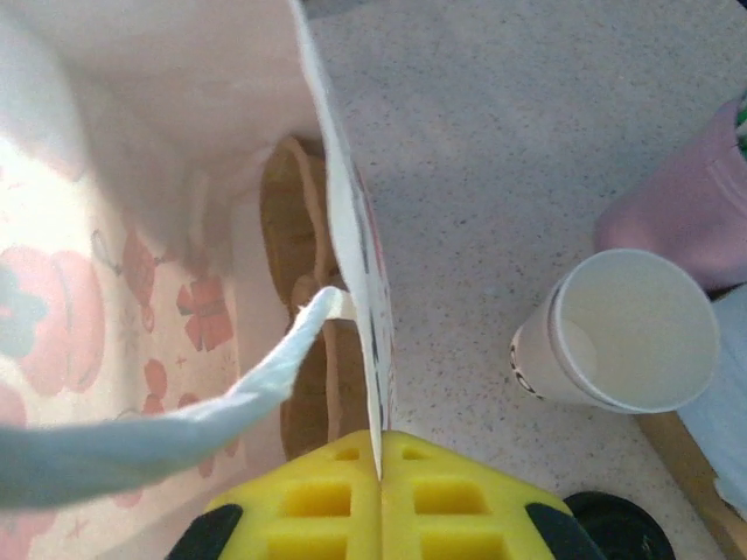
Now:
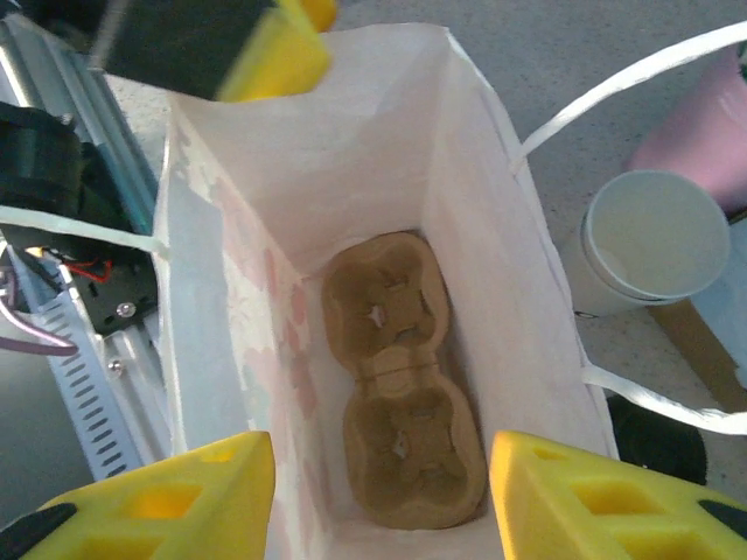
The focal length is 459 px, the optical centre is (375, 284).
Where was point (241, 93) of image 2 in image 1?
moved
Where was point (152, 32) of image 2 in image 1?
moved
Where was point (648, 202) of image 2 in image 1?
[627, 285]
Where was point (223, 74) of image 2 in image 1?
moved
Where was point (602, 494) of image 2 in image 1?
on the gripper
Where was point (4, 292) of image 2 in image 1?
out of view
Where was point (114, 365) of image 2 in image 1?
out of view
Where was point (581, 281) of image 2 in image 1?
[546, 373]
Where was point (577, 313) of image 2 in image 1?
[539, 395]
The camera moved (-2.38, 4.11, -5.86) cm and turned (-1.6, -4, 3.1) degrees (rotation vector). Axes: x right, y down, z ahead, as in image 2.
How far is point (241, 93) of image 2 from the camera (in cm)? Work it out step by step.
Match in image 1: it moved, so can't triangulate
Estimated depth ≈ 14.4 cm
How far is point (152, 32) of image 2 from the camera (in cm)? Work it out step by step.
Match in image 1: it moved, so can't triangulate
Estimated depth ≈ 12.6 cm
